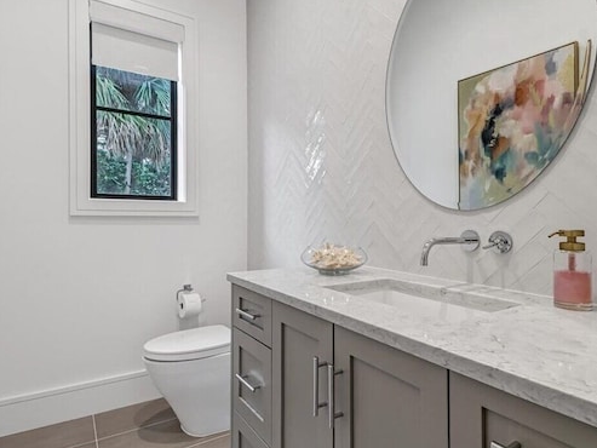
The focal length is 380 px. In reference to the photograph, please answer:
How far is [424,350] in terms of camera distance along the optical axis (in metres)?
0.65

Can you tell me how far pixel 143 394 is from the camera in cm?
236

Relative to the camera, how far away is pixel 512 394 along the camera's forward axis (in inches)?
20.4

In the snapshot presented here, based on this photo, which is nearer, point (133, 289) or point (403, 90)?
point (403, 90)

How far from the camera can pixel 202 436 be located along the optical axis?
1.98 metres

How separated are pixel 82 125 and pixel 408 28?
183 centimetres

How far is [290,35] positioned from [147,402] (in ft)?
7.77

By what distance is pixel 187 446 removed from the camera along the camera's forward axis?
1890 millimetres

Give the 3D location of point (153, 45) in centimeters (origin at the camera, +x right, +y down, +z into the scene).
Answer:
(-91, -112, 247)

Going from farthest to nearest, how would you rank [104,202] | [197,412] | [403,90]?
[104,202] > [197,412] > [403,90]

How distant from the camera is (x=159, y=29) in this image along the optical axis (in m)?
2.45

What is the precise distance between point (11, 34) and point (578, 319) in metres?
2.74

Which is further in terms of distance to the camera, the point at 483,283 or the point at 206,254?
the point at 206,254

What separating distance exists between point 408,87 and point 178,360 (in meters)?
1.58

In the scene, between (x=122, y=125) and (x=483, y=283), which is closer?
(x=483, y=283)

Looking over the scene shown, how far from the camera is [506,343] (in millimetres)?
643

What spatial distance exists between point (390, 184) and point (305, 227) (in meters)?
0.66

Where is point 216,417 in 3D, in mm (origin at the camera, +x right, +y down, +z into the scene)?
(-429, 1014, 2000)

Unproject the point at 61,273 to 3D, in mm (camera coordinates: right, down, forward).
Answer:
(-1320, 275, 2181)

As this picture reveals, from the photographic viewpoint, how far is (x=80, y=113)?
224 centimetres

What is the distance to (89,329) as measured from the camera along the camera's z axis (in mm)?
2247

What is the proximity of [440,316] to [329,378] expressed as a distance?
415 mm

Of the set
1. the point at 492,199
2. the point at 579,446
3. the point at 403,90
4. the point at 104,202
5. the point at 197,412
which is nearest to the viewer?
the point at 579,446
